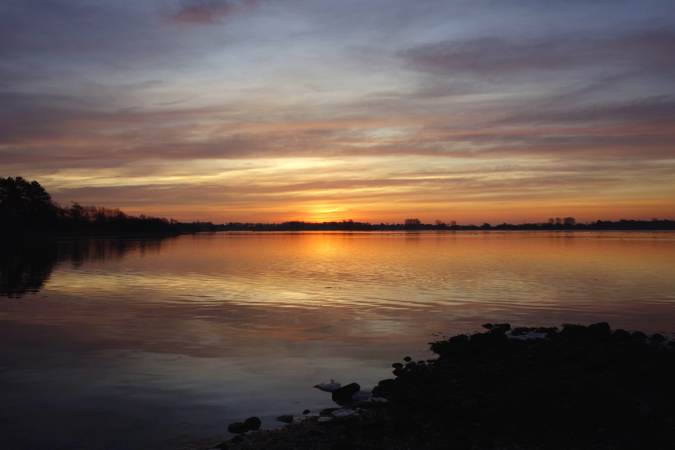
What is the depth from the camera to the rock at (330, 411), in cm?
830.5
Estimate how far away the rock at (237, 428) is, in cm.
756.4
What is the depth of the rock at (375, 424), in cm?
749.2
